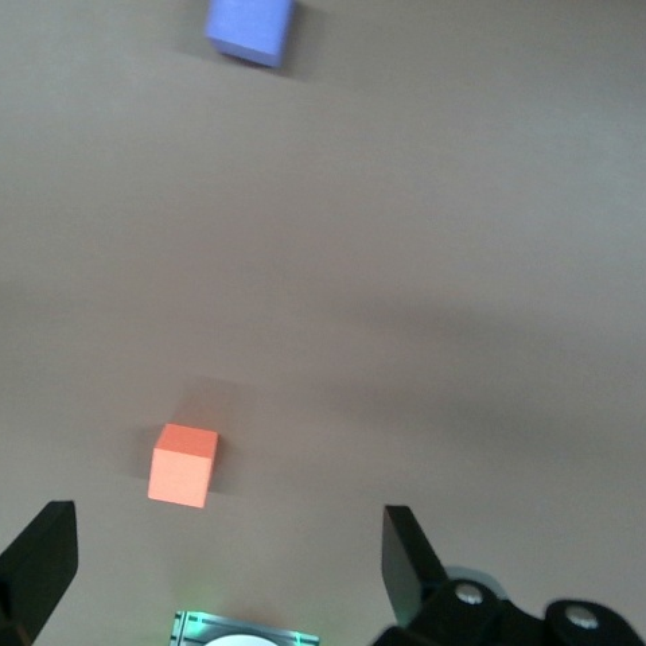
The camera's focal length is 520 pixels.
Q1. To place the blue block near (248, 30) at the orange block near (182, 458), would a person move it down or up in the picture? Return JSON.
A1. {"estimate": "down"}

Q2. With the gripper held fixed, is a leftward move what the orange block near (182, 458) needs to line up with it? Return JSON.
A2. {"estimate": false}

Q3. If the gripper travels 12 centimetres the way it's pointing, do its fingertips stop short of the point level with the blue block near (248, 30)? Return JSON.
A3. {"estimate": true}

